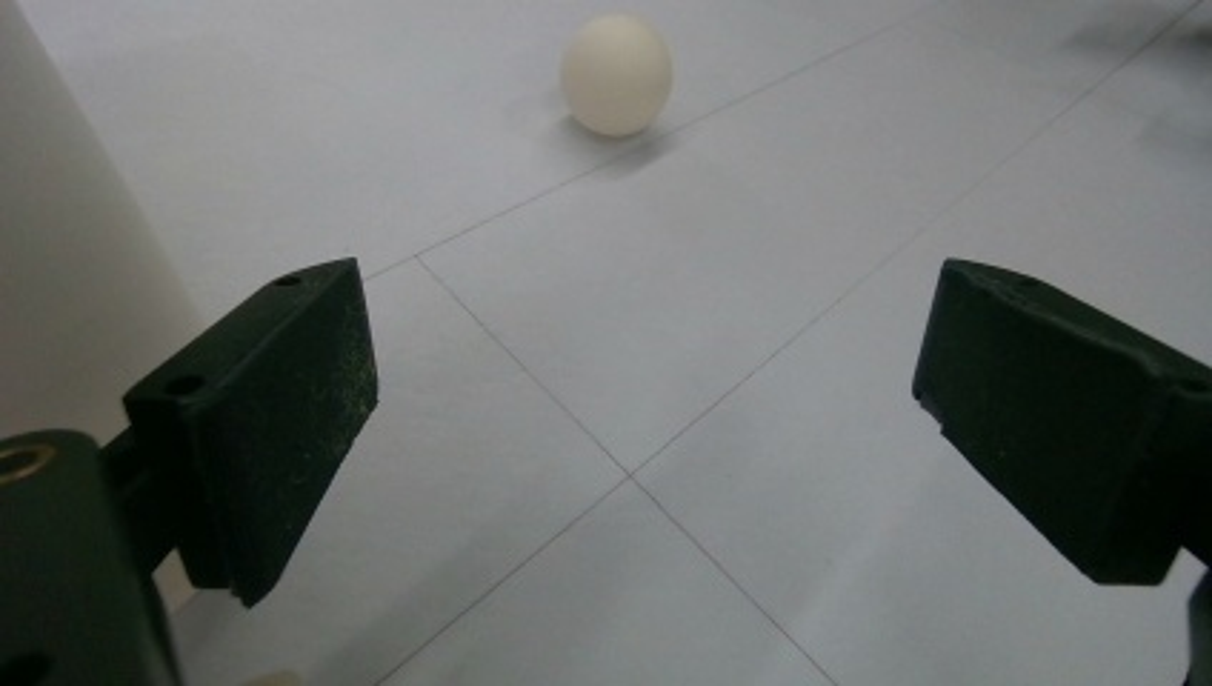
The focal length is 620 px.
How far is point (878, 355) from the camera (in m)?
0.173
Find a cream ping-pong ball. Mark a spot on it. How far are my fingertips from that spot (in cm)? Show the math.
Where the fingertips would meet: at (632, 315), depth ≈ 10.8 cm
Cream ping-pong ball: at (616, 70), depth ≈ 20.4 cm
Forward = object depth - fingertip depth = 20.4 - 10.8 = 9.6 cm
Right of the fingertips ≈ -0.1 cm
Down from the fingertips ≈ -8.5 cm
Distance = √(forward² + right² + down²) = √(9.6² + (-0.1)² + (-8.5)²) = 12.8 cm
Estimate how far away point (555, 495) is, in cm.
13.9
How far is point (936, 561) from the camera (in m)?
0.138
